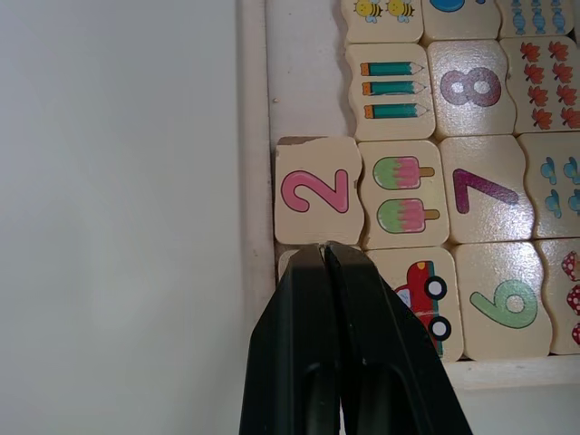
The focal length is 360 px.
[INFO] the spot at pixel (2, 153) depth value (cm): 11.7
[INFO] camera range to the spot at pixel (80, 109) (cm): 12.1
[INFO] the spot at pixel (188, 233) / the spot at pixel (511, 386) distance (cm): 11.0
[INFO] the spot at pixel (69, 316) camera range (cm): 10.8
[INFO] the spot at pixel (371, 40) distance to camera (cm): 12.3
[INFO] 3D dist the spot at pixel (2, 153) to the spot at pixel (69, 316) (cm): 5.9
